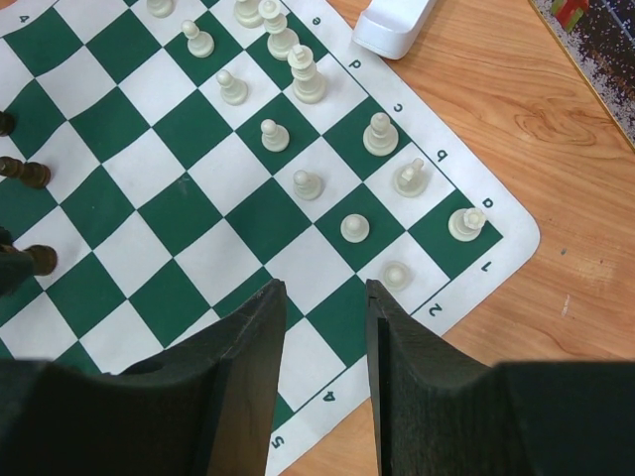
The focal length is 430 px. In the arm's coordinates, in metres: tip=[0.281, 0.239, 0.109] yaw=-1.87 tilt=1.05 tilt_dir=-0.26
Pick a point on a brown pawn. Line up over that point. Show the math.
Brown pawn: pixel (31, 173)
Spot straight below the gripper: (344, 299)
Offset right in the image ≈ -0.182 m
Offset up in the image ≈ 0.072 m
Image right, in the arm's axes = (cos(yaw), sin(yaw)) = (cos(-1.87), sin(-1.87)) = (-0.295, -0.956)
Image up, in the arm's axes = (-sin(yaw), cos(yaw)) = (0.956, -0.295)
Move = offset right × image right + offset up × image up = -0.182 × (-0.295, -0.956) + 0.072 × (0.956, -0.295) = (0.123, 0.153) m
Goal = tip + move = (0.281, 0.239) + (0.123, 0.153) = (0.404, 0.392) m
Length of the move = √(0.123² + 0.153²) = 0.196 m
Lined up to begin with (within 0.02 m)? 0.196 ≥ 0.02, so no
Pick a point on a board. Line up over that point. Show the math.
Board: pixel (171, 217)
Spot straight below the gripper: (344, 299)
Offset right in the image ≈ -0.101 m
Offset up in the image ≈ 0.047 m
Image right, in the arm's axes = (cos(yaw), sin(yaw)) = (cos(-1.87), sin(-1.87)) = (-0.295, -0.956)
Image up, in the arm's axes = (-sin(yaw), cos(yaw)) = (0.956, -0.295)
Move = offset right × image right + offset up × image up = -0.101 × (-0.295, -0.956) + 0.047 × (0.956, -0.295) = (0.075, 0.083) m
Goal = tip + move = (0.281, 0.239) + (0.075, 0.083) = (0.356, 0.322) m
Length of the move = √(0.075² + 0.083²) = 0.112 m
Lined up to begin with (within 0.02 m)? 0.112 ≥ 0.02, so no
